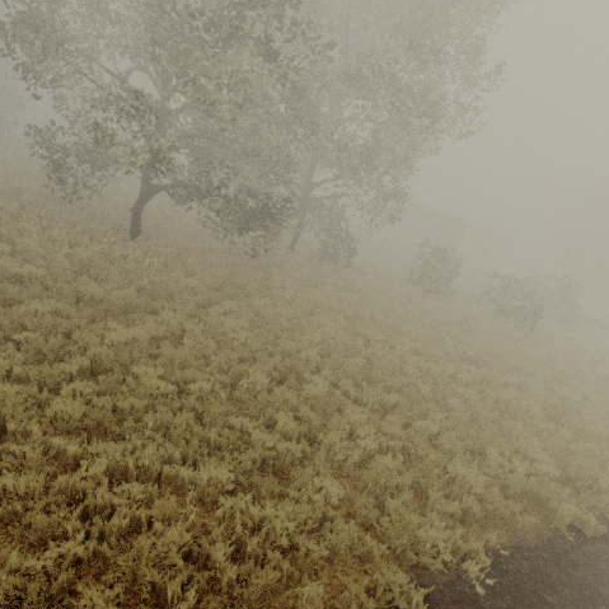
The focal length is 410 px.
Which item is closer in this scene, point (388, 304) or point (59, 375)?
point (59, 375)

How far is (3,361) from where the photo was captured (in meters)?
6.92

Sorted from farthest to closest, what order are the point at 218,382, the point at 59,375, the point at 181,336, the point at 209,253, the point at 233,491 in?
the point at 209,253 → the point at 181,336 → the point at 218,382 → the point at 59,375 → the point at 233,491

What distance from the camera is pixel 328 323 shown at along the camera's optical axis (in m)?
13.3

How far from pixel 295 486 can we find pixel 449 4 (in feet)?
65.5

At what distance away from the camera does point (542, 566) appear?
6408 millimetres

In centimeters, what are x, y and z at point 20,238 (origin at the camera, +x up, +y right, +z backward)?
(195, -860, -1246)

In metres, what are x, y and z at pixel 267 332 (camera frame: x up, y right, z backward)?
(-0.84, -1.06, -11.58)

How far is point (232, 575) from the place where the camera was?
4393mm

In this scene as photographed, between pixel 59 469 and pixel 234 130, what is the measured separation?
15877 mm

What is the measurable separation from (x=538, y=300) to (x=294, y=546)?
2245 cm

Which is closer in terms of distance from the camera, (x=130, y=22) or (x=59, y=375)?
(x=59, y=375)

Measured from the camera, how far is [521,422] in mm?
10959

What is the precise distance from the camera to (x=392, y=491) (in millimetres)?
6683

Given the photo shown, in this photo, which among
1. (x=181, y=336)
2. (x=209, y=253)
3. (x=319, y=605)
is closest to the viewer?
(x=319, y=605)

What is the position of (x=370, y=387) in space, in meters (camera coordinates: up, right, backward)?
(-2.06, 1.62, -9.85)

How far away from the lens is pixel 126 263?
1301 cm

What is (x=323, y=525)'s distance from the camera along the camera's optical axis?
232 inches

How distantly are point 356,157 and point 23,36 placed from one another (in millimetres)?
12796

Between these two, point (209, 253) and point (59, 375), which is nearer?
point (59, 375)

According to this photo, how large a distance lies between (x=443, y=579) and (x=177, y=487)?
13.5ft

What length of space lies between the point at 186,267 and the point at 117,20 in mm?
11277

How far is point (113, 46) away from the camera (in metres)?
17.6
